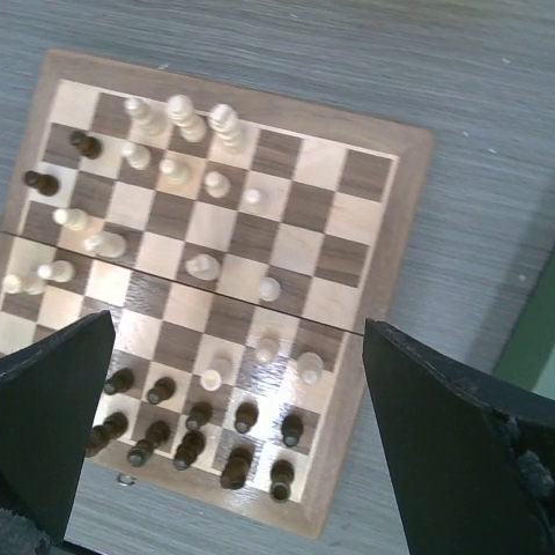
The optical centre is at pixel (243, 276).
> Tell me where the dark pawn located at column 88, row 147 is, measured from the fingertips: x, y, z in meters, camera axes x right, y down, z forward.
(-0.104, -0.107, 0.161)
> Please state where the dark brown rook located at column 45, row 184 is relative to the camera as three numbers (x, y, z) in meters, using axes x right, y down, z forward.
(-0.138, -0.065, 0.315)
